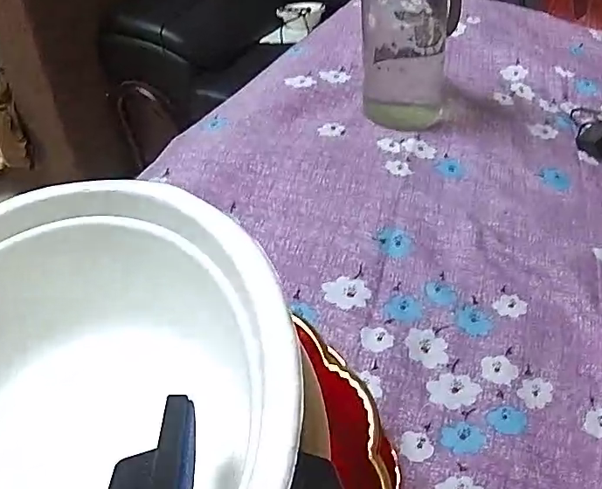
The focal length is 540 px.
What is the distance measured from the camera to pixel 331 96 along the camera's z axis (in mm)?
458

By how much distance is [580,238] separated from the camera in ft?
1.095

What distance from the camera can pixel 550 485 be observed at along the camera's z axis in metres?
0.224

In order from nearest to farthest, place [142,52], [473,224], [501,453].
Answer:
[501,453] → [473,224] → [142,52]

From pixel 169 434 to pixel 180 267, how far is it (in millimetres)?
55

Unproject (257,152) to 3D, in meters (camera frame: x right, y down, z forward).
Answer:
(-0.032, -0.069, 0.399)

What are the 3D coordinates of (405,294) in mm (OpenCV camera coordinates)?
(62, 29, 310)

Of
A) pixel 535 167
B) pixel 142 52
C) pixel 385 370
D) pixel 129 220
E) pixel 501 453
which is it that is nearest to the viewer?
pixel 129 220

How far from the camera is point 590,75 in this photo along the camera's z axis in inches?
18.85

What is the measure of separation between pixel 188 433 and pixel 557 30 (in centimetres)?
63.4

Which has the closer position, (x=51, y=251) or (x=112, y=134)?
(x=51, y=251)

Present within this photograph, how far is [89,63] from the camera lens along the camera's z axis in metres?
1.280

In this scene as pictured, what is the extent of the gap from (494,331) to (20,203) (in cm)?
24.9

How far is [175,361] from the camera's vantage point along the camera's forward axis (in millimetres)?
146

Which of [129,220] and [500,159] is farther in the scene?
[500,159]

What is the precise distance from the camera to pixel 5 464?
13.7 centimetres

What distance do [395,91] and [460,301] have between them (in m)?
0.183

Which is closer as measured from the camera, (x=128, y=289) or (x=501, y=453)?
(x=128, y=289)

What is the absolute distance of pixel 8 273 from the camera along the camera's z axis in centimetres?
15.5

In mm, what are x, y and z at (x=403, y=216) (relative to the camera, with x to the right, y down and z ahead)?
(68, -18, 352)

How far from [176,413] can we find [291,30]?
1.393 metres

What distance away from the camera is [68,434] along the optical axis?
14.4 centimetres

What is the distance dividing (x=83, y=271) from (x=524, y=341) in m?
0.237
